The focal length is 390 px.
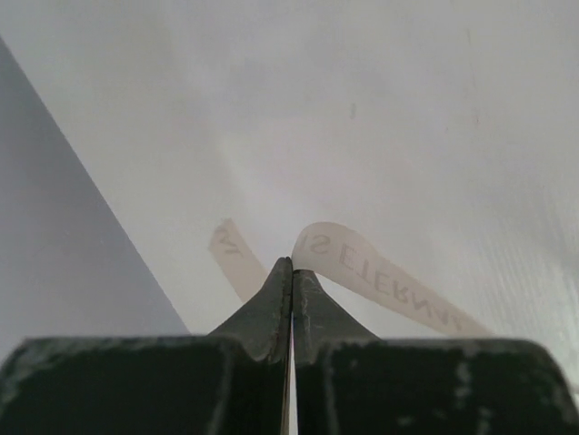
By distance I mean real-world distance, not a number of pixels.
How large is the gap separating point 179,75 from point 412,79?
0.467 feet

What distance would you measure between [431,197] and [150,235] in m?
0.237

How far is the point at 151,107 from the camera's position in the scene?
269mm

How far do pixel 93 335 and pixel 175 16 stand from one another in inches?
11.89

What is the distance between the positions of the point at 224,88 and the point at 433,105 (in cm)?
12.1

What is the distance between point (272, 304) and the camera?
0.318 ft

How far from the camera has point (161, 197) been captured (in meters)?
0.311

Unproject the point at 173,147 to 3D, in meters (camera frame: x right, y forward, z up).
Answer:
(-0.083, 0.279, 0.049)

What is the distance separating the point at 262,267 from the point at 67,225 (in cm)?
20.7

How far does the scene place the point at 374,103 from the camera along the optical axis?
0.666 feet

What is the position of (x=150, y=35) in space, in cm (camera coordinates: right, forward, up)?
(-8.5, 24.1, 11.1)

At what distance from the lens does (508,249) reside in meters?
0.211

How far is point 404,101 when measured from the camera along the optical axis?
19.6cm

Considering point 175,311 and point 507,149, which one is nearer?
point 507,149

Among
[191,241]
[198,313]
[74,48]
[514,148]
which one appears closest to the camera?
[514,148]

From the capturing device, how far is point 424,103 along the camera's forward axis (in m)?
0.192

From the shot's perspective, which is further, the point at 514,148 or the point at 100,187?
the point at 100,187

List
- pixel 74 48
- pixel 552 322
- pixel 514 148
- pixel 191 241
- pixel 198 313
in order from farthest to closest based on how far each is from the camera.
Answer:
pixel 198 313, pixel 191 241, pixel 74 48, pixel 552 322, pixel 514 148

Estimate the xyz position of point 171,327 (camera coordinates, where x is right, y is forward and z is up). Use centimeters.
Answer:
(-12.5, 41.6, -11.6)

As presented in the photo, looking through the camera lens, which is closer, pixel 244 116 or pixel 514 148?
pixel 514 148

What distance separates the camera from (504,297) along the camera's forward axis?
0.226 meters

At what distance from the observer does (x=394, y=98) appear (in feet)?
0.648
